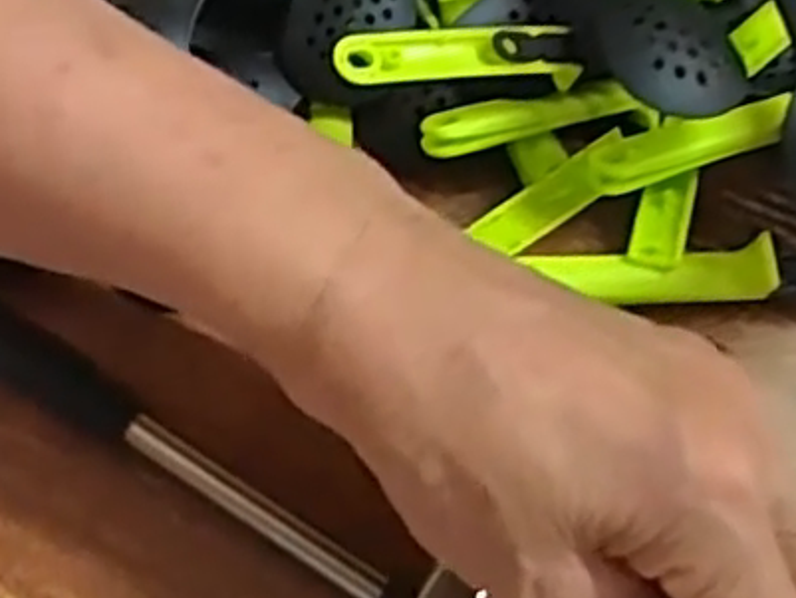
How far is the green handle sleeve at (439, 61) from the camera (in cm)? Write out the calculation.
Edges: (331, 58), (570, 56)
True span ≈ 6.6 cm
Span in the image = √((570 - 331)² + (58 - 56)²) = 239 px
Focal length ≈ 1170 px
Distance = focal length · true span / span in the image = 1170 · 6.6 / 239 = 32.3 cm
